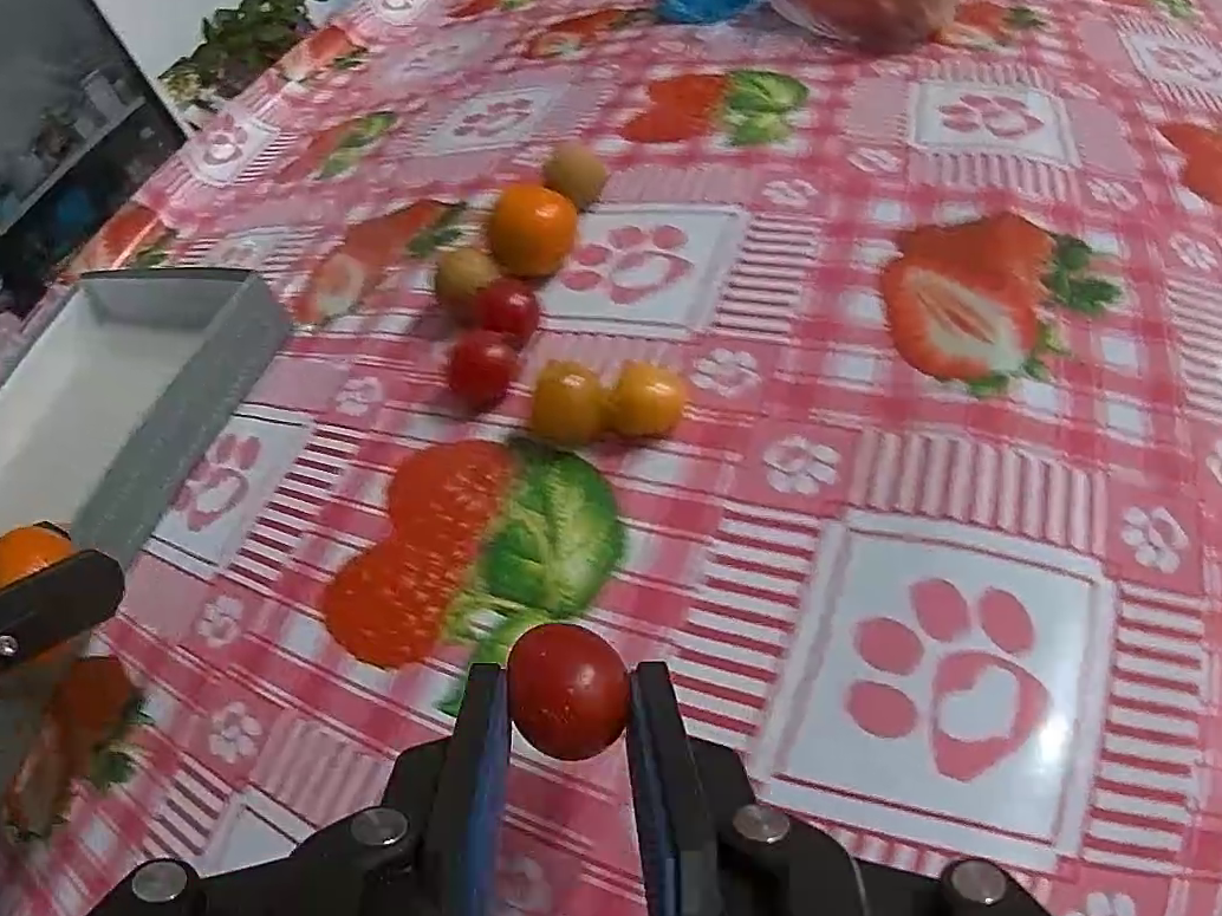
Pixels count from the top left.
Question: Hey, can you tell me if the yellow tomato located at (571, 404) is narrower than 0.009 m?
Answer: nope

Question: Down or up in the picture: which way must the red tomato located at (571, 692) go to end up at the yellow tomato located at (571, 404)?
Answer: up

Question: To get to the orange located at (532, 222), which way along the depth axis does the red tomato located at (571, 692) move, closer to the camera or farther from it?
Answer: farther

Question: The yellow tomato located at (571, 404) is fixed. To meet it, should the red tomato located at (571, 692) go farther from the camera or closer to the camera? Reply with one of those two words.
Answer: farther

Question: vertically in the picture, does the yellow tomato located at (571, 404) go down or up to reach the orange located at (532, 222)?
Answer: up

